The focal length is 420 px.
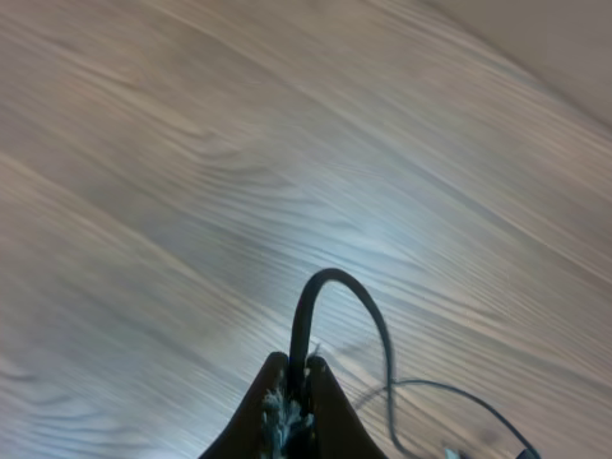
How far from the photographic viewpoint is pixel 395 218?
1.439ft

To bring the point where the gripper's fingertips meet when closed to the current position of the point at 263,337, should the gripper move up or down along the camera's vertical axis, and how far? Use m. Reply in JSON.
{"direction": "down", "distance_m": 0.073}

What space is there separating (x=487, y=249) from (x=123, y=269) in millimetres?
379

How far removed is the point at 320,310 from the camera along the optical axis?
0.422 metres

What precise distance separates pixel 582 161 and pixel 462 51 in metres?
0.186

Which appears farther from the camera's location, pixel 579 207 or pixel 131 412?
pixel 579 207

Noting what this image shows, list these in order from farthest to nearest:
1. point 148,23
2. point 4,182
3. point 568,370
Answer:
point 568,370 → point 148,23 → point 4,182

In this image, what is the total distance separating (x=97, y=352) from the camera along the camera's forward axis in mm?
392

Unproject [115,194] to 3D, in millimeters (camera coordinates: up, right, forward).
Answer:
(34, -187, 403)

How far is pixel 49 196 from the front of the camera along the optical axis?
15.53 inches

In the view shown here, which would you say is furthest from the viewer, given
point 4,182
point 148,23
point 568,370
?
point 568,370

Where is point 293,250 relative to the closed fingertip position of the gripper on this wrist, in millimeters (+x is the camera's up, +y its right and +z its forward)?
(13, -11, 327)

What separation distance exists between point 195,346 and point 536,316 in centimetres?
36.4

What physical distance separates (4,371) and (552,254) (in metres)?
0.572

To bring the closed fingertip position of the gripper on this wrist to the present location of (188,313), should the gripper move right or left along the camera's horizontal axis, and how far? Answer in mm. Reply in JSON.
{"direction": "left", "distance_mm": 114}

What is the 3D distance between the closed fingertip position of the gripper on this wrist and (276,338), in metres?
0.329

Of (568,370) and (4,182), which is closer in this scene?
(4,182)

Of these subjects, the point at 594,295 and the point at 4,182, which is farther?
the point at 594,295

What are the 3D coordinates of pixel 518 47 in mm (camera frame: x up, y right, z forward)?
(198, 231, 450)

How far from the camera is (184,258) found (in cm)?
40.8

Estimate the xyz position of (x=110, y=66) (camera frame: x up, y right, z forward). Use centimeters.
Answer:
(16.2, -19.5, 40.9)

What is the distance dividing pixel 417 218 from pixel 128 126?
1.017ft

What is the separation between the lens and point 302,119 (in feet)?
1.417

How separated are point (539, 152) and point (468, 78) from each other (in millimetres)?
116

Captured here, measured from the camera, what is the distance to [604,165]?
0.475 m

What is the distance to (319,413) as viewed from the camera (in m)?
0.066

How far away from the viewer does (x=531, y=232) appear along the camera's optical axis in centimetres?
45.8
